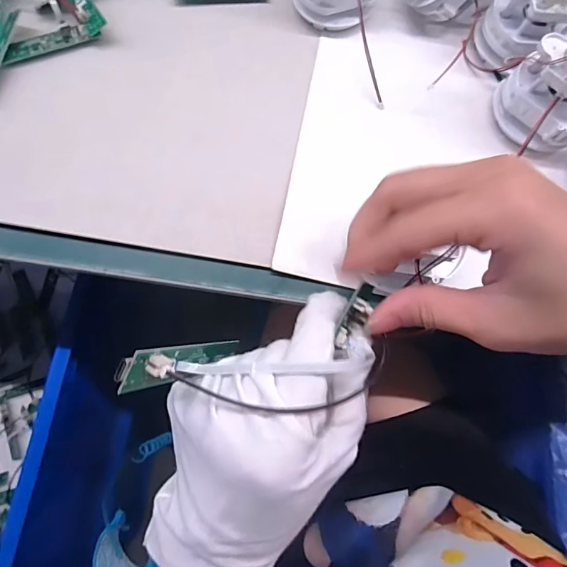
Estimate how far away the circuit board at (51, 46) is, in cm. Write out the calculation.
Endpoints: (3, 59), (100, 32)
True size ≈ 8.3 cm
Size in the image = sqrt((100 - 3)^2 + (59 - 32)^2) = 101 px
Focal length ≈ 410 px
Distance from the camera = focal length * true size / size in the image = 410 * 8.3 / 101 = 33.7 cm
